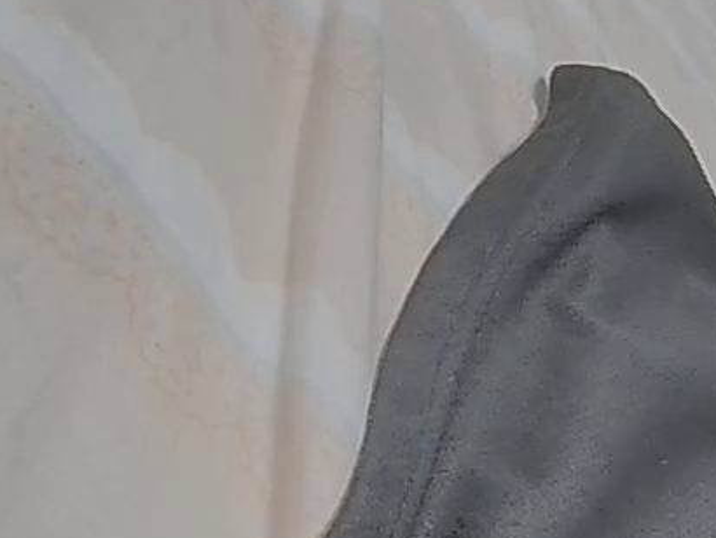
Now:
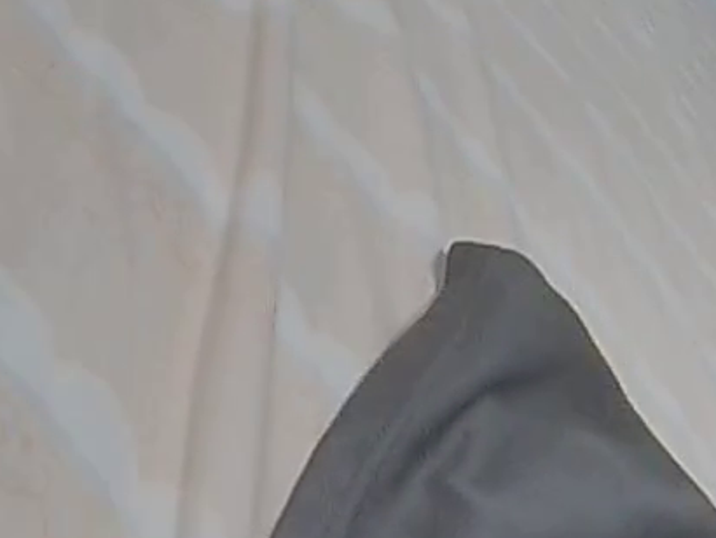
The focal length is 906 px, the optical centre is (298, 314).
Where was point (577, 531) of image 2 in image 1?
[699, 372]
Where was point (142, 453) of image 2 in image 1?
[241, 244]
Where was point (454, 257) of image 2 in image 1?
[559, 81]
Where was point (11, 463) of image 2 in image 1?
[94, 241]
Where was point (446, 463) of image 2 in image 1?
[564, 287]
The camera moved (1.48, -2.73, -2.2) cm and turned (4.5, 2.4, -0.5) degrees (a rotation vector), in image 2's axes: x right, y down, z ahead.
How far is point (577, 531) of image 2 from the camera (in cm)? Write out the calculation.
In image 1: (699, 372)
Lens distortion: too large to triangulate
Estimated depth ≈ 24.4 cm
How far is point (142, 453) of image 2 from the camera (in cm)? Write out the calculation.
In image 1: (241, 244)
Lens distortion: small
With the camera's turn undone = (241, 244) rotated by (-4.5, -2.4, 0.5) degrees = (203, 315)
Disparity in y = 315 − 453 = -138 px
Pixels from centre = 315 − 314 = 1 px
Depth = (focal length × move down − pixels from centre × move ahead) ÷ disparity = (906 × (-2.73) − 1 × (-2.2)) ÷ (-138) = (-2473.38 − (-2.2)) ÷ (-138) = -2471.18 ÷ (-138) = 17.9 cm
